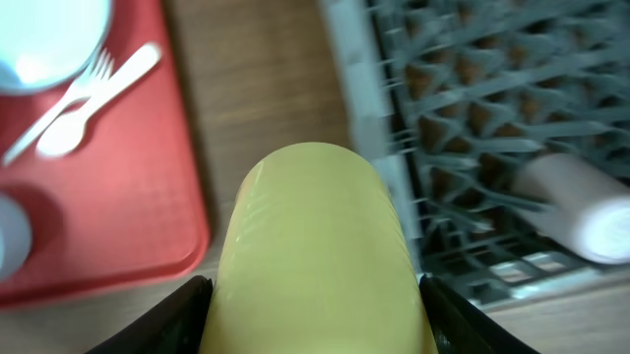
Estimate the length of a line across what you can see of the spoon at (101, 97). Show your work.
Actual span: about 16.4 cm
Endpoints: (43, 155), (155, 44)
Span in pixels = sqrt((155 - 43)^2 + (155 - 44)^2) = 158 px
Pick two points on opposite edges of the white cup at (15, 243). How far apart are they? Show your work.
Actual span: about 7.2 cm
Endpoints: (15, 203), (15, 271)
Span in pixels = 271 - 203 = 68 px
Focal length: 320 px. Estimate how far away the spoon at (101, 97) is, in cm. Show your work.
Distance from the camera = focal length * actual span / span in pixels = 320 * 16.4 / 158 = 33.2 cm
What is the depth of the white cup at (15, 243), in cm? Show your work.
Distance from the camera = focal length * actual span / span in pixels = 320 * 7.2 / 68 = 33.9 cm
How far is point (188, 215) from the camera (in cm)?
34.3
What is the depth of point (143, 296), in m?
0.35
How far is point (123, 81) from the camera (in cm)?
32.0
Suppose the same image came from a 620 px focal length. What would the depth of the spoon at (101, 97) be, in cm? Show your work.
Distance from the camera = focal length * actual span / span in pixels = 620 * 16.4 / 158 = 64.4 cm
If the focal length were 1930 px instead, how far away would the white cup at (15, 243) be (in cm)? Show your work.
Distance from the camera = focal length * actual span / span in pixels = 1930 * 7.2 / 68 = 204.4 cm
